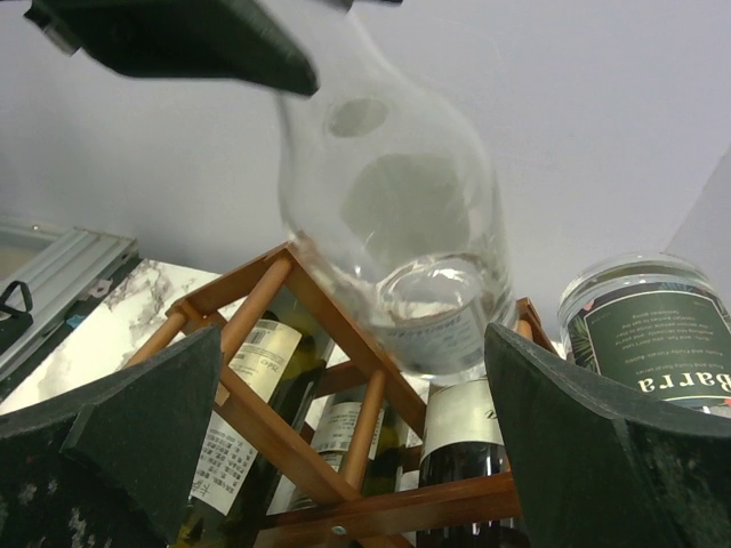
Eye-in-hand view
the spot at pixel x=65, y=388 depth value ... 17.5 inches
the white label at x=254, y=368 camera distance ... 10.4 inches
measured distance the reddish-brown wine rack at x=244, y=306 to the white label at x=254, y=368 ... 1.7 inches
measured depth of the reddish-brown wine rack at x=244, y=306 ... 9.5 inches
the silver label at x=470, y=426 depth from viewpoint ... 10.4 inches
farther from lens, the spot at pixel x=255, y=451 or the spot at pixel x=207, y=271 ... the spot at pixel x=207, y=271
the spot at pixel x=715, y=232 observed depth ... 21.6 inches
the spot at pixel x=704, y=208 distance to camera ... 22.1 inches
